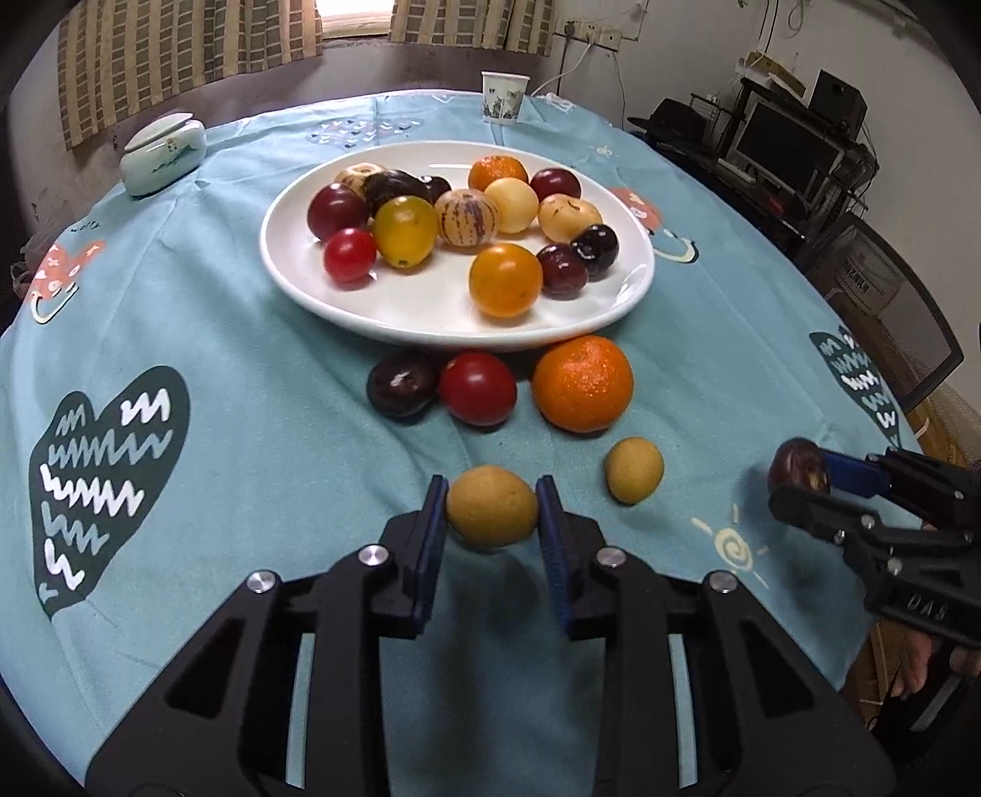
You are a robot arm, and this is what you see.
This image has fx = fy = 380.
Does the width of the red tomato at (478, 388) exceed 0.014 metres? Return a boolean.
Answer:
True
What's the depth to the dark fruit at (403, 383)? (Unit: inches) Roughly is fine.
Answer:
Roughly 6 inches
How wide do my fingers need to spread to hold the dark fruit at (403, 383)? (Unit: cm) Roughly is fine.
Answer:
Roughly 3 centimetres
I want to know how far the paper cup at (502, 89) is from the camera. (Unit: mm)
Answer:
Roughly 421 millimetres
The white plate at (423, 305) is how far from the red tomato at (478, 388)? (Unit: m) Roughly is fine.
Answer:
Roughly 0.07 metres
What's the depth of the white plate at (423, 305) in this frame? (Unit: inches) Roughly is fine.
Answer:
Roughly 8 inches
